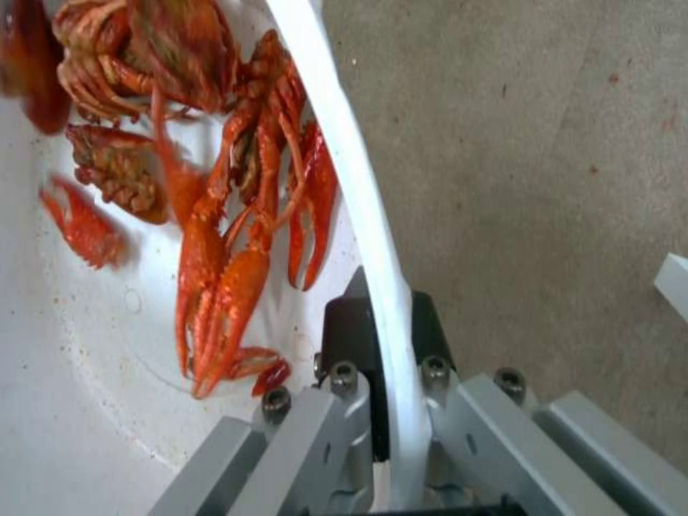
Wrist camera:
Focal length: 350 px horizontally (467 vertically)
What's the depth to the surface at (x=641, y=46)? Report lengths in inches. Close to 23.0 in.
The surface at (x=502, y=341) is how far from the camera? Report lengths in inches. 28.2 in from the camera.
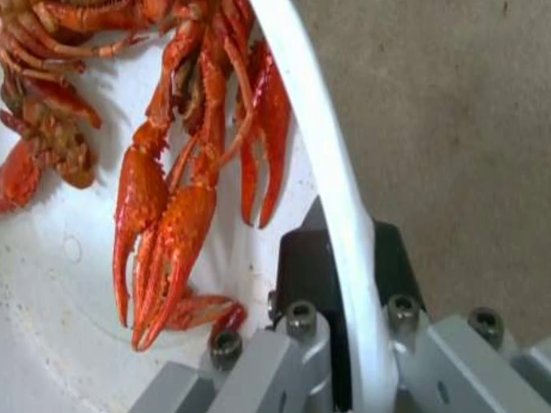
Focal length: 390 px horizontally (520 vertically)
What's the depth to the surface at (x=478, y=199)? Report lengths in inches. Close to 25.8 in.
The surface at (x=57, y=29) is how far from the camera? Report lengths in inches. 5.9 in from the camera.
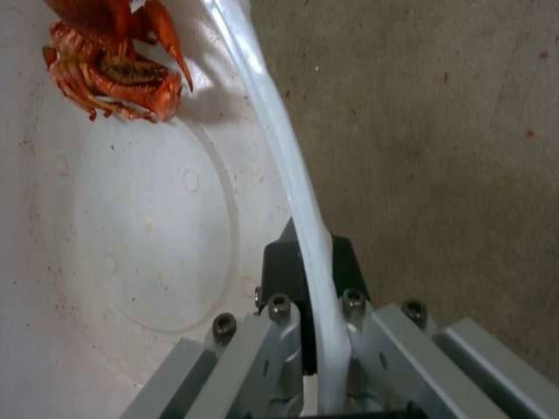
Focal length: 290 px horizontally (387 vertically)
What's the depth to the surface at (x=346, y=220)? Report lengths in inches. Close to 28.8 in.
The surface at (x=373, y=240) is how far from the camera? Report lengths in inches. 28.4 in from the camera.
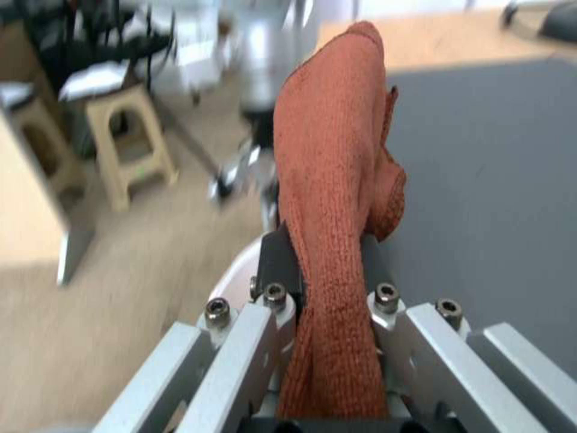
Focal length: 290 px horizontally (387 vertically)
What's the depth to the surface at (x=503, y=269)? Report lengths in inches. Close to 9.6 in.
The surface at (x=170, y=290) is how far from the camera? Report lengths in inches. 47.4 in from the camera.
